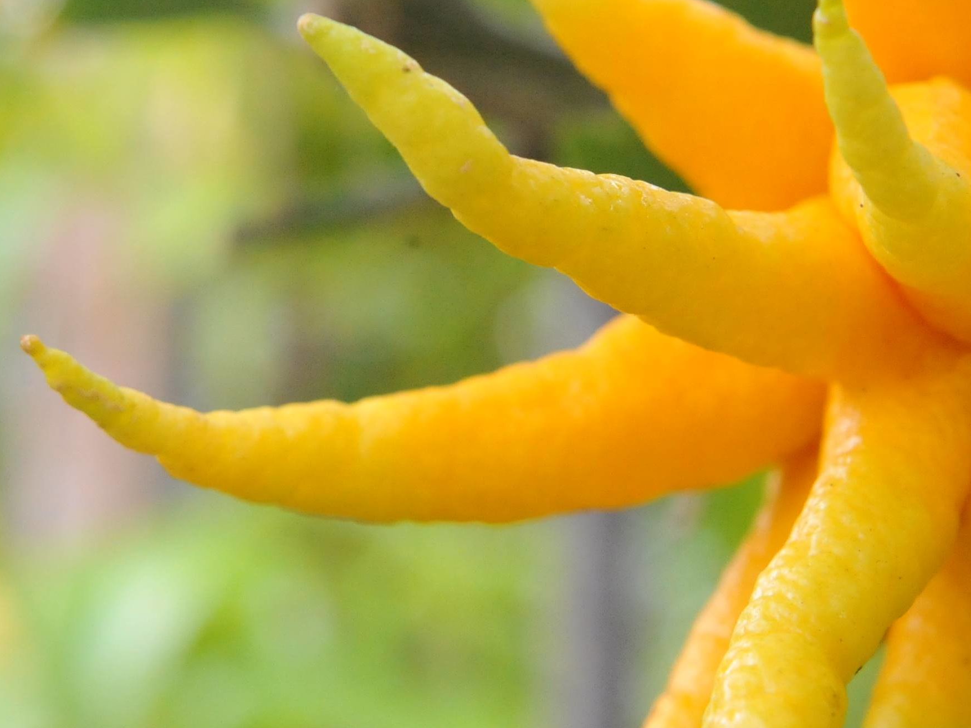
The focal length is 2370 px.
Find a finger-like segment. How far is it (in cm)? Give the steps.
Position in the image: (483, 431)
Edges: (76, 406), (816, 419)
Size in pixels = √((816 − 76)² + (419 − 406)²) = 740 px
Real size ≈ 7.4 cm
Depth = focal length × real size ÷ size in pixels = 2370 × 7.4 ÷ 740 = 23.7 cm
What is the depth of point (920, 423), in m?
0.231
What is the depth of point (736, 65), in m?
0.249
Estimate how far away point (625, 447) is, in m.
0.241
